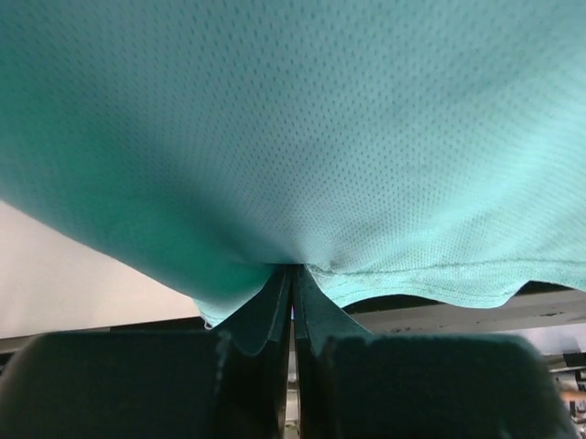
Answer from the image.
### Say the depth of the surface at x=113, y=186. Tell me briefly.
Close to 8.0 cm.

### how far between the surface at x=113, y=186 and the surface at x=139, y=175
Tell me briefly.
Approximately 0.6 cm.

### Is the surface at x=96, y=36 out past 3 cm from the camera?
yes

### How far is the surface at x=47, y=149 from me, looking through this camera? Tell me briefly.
Its depth is about 6.8 cm.

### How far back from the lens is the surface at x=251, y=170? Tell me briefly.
Approximately 8.2 cm.

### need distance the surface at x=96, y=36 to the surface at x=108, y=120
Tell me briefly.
Best guess: 1.7 cm.

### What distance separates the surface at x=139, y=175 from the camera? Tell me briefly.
It's about 8.1 cm away.

